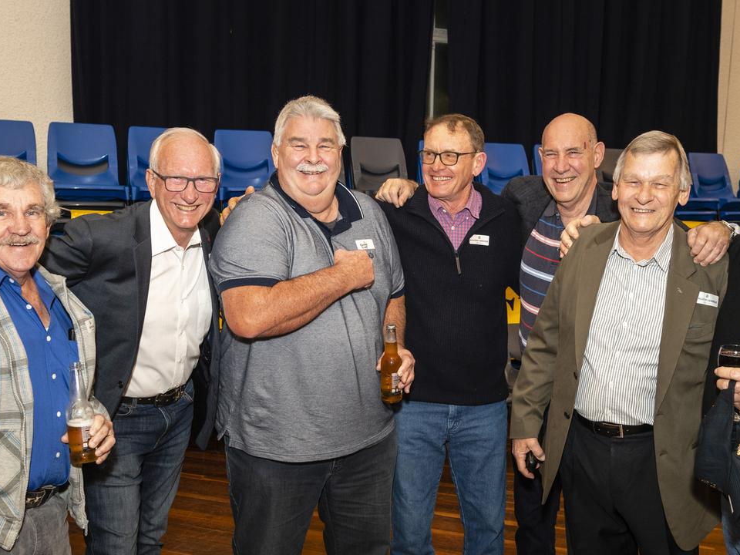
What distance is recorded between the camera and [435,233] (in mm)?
2492

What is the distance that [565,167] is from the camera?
2666 mm

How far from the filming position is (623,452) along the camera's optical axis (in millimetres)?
2085

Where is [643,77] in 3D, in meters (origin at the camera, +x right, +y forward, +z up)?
(3.87, 9.51, 2.84)

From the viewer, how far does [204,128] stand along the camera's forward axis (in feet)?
26.0

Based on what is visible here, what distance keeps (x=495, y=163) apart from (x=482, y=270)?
17.6 feet

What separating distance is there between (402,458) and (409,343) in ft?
1.36

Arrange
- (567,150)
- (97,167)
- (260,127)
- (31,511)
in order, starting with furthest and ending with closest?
(260,127)
(97,167)
(567,150)
(31,511)

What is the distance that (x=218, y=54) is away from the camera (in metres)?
7.98

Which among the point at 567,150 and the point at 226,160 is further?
the point at 226,160

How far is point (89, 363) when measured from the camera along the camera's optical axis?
6.40 ft

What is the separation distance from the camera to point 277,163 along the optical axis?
6.93 ft

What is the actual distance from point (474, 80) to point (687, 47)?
3449 mm

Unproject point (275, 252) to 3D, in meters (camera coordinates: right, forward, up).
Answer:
(-0.26, 1.91, 0.07)

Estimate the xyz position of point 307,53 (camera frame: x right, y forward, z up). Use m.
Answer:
(-0.76, 8.29, 2.73)

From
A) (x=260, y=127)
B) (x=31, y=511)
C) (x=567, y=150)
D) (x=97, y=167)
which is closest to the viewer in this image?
(x=31, y=511)

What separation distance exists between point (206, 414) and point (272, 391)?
0.61 metres

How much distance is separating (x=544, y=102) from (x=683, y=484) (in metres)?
7.83

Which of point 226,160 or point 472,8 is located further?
point 472,8

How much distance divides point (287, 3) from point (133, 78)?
2.04 m

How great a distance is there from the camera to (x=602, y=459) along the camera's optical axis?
2.12 m

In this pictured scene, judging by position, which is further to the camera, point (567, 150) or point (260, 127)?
point (260, 127)

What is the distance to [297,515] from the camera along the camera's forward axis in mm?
2004
